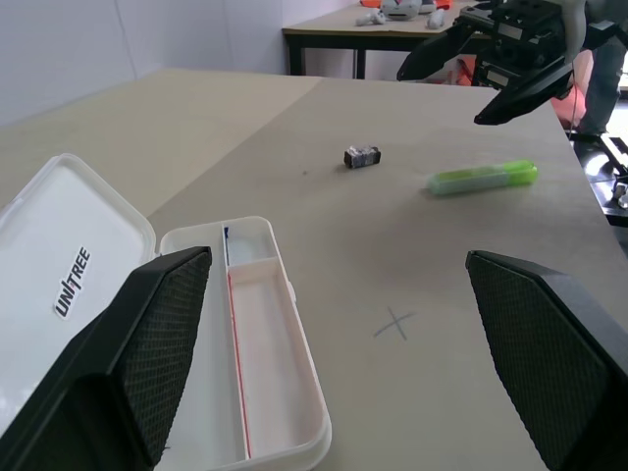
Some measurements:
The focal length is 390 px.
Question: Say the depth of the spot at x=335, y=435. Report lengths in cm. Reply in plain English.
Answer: The spot at x=335, y=435 sits about 18.0cm away.

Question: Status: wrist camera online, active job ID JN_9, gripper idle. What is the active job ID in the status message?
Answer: The job ID is JN_9.

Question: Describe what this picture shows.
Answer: A gripper's two dark fingers frame a table holding an open white case, a bright green pen-like object and a small dark block, with another black robotic gripper reaching in at the upper right.

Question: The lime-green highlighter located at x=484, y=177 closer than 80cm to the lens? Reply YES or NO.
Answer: YES

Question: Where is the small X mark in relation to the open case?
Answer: The X mark is on the tabletop, to the right of the open case.

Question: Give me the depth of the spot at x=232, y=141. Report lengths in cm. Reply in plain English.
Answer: Depth: 49.5cm.

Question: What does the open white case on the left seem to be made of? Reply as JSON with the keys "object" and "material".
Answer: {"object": "open white case", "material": "plastic"}

